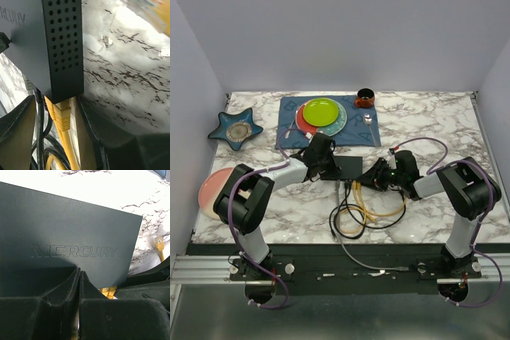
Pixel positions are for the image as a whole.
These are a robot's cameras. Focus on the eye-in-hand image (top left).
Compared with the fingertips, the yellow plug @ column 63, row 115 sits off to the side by 6 mm to the right.
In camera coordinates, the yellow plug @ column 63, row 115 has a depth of 151 mm.
